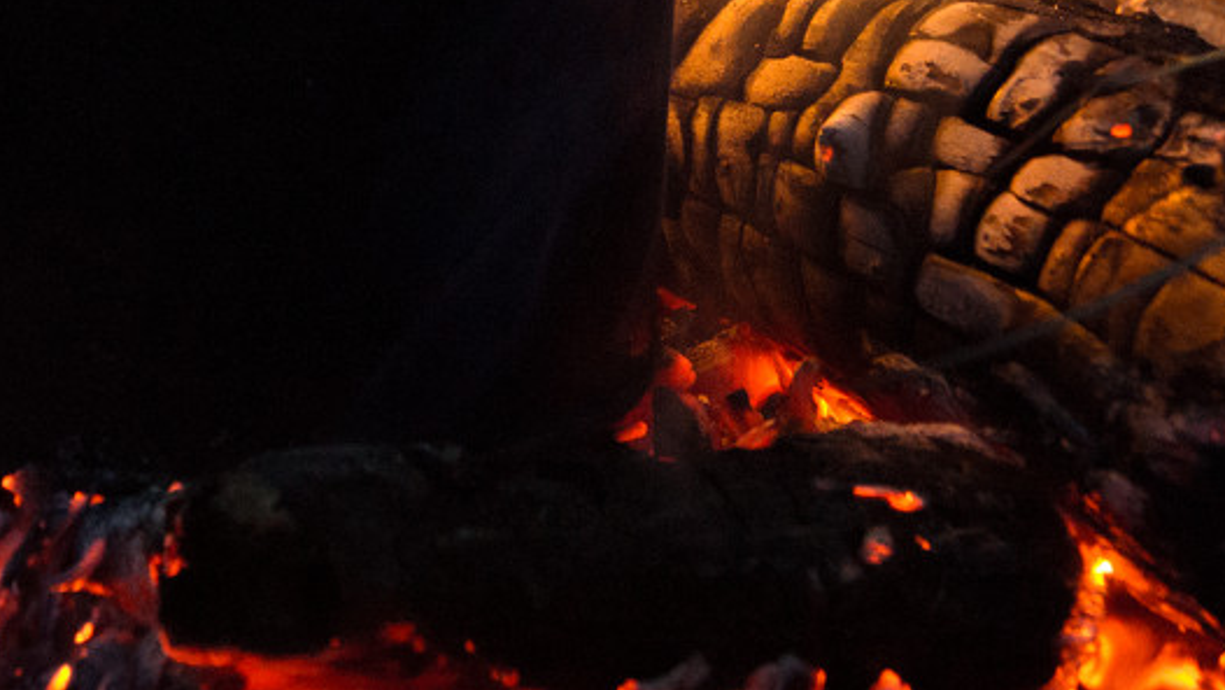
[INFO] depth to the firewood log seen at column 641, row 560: 22.2 inches
